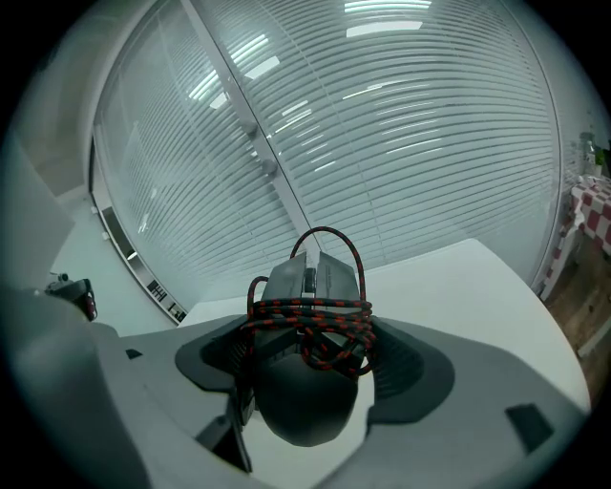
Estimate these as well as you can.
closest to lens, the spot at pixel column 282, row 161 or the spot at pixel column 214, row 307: spot at pixel column 282, row 161
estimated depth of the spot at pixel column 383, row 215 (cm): 35
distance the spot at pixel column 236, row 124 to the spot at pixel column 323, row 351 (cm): 49
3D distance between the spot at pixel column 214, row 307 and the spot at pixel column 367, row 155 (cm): 84
